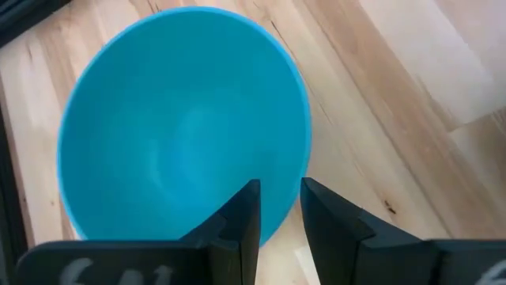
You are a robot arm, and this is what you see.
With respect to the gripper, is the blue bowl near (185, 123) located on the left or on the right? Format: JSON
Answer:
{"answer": "left"}
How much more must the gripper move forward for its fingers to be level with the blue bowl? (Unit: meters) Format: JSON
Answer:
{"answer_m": 0.097}
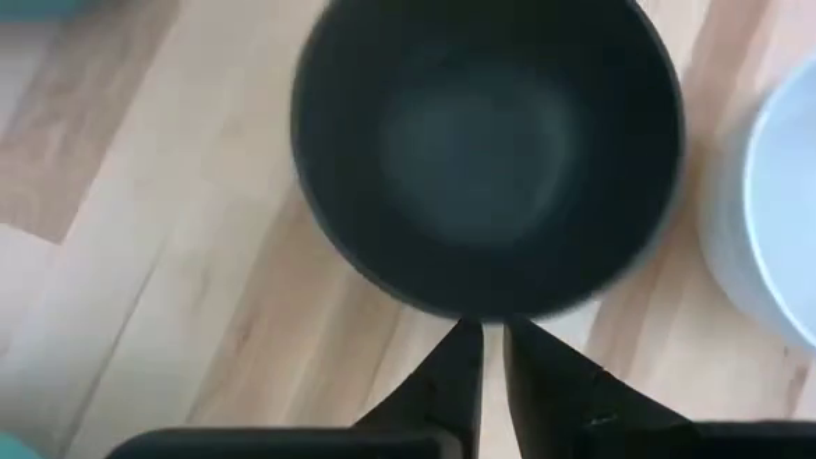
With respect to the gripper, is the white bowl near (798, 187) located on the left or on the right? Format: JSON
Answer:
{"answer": "right"}
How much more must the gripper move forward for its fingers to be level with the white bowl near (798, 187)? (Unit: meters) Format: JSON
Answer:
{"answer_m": 0.157}
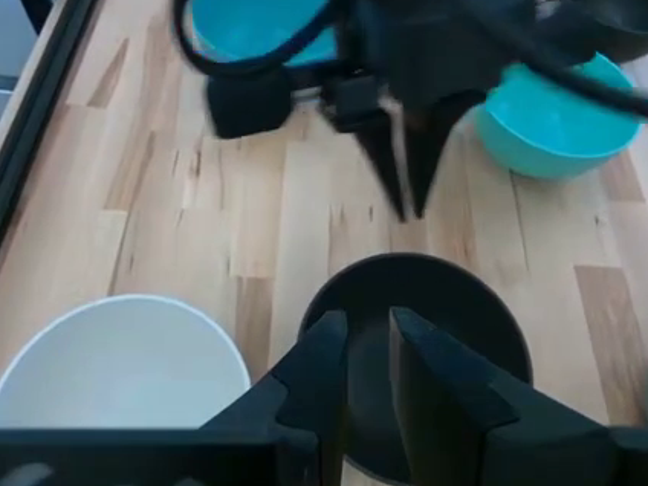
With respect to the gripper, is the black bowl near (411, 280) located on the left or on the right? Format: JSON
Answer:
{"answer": "right"}
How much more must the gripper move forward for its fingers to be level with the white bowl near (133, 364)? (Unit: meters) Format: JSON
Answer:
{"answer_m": 0.201}
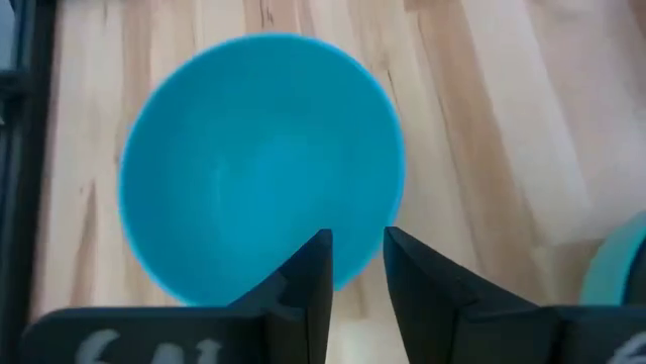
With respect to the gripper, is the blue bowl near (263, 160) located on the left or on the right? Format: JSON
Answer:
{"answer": "left"}
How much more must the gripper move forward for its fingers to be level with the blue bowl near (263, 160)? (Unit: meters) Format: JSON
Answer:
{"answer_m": 0.127}
